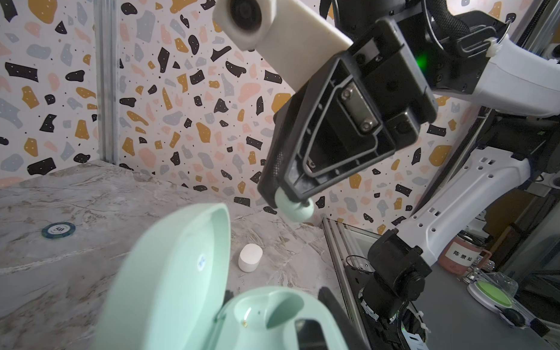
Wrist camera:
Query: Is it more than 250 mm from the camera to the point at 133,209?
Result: Yes
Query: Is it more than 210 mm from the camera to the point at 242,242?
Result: Yes
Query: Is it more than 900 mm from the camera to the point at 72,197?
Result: No
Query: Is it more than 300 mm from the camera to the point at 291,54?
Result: No
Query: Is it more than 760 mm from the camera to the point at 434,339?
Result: No
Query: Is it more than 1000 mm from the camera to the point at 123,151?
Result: No
